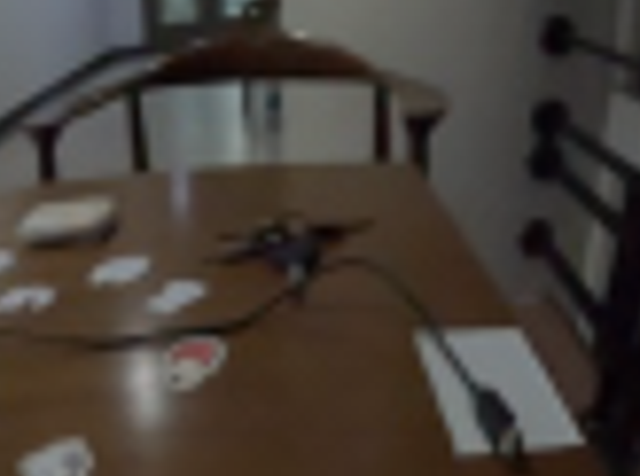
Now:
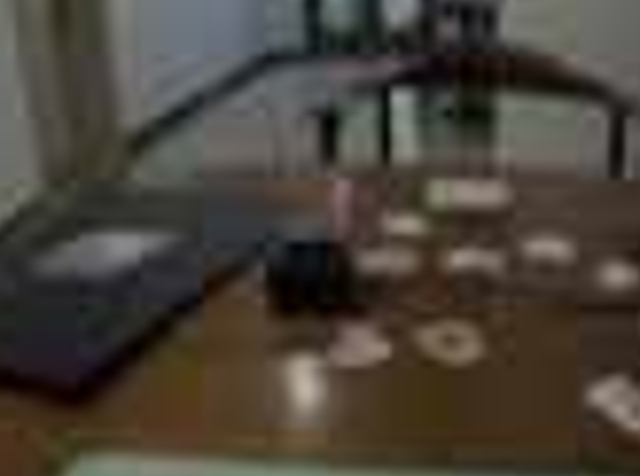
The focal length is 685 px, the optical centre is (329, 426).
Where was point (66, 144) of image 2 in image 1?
out of view
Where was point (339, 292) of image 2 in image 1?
out of view
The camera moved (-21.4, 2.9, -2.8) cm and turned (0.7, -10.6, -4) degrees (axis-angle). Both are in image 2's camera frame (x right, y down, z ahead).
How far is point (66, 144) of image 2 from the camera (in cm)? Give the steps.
Match in image 1: out of view, so can't triangulate
Depth ≈ 344.0 cm
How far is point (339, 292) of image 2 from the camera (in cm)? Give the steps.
Match in image 1: out of view, so can't triangulate
Depth ≈ 40.5 cm
